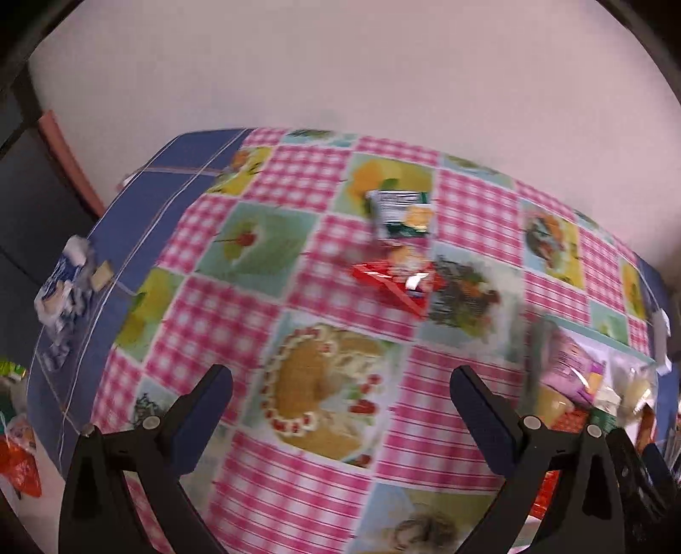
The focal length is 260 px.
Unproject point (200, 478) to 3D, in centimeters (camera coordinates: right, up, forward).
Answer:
(-12.5, -16.7, 16.7)

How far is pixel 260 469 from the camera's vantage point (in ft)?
0.575

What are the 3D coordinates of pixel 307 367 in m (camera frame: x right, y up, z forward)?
(-0.028, -0.064, 0.217)

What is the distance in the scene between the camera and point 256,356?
222mm

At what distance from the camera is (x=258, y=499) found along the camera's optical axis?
0.530ft

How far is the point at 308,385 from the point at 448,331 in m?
0.135

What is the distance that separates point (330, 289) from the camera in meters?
0.250

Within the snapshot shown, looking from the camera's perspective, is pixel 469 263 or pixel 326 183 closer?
pixel 469 263

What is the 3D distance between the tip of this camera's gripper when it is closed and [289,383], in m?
0.100

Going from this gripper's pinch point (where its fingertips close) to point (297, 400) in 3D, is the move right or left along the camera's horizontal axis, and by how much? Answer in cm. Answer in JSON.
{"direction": "left", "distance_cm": 3.4}

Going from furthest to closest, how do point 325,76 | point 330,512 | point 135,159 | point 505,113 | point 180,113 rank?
point 135,159 → point 180,113 → point 325,76 → point 505,113 → point 330,512

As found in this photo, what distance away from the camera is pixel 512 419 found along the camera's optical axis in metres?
0.065

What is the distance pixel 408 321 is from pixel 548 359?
14.7 centimetres

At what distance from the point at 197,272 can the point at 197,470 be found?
20.9 cm

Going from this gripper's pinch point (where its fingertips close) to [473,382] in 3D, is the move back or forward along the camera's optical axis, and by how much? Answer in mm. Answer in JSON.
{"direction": "back", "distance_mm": 42}

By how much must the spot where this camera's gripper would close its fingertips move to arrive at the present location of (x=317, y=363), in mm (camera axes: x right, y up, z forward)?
(-18, -26, 88)

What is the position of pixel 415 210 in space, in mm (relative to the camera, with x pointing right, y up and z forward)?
(80, 86, 257)

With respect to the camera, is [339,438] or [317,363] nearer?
[339,438]

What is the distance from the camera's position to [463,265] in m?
0.258

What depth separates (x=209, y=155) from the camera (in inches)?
14.88

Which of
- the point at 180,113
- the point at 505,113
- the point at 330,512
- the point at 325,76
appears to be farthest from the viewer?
the point at 180,113

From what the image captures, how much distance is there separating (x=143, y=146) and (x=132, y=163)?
13.3 centimetres

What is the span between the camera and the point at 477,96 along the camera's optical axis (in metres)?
0.238

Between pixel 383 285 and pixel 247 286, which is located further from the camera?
pixel 247 286

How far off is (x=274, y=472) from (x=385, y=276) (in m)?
0.187

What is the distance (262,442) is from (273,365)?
69 mm

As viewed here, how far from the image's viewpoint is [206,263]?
10.58 inches
